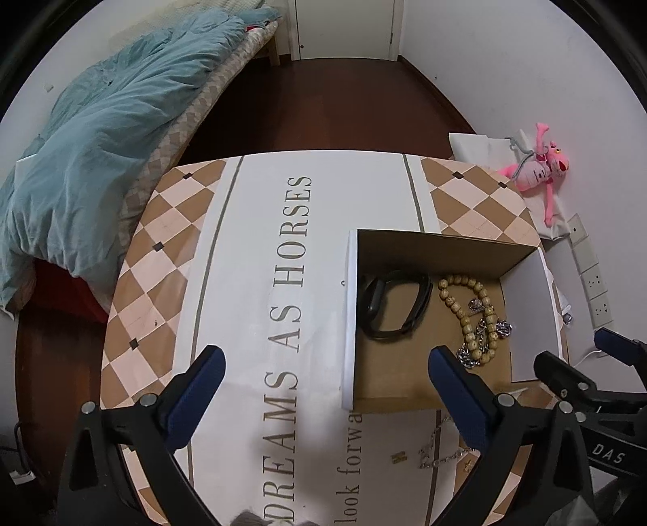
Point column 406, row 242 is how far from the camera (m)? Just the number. 0.177
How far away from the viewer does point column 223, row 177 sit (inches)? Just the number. 11.5
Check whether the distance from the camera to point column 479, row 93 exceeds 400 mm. Yes.
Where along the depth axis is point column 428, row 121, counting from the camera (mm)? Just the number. 1081
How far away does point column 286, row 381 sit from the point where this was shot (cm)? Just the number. 19.3
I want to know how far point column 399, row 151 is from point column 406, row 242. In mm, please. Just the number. 969
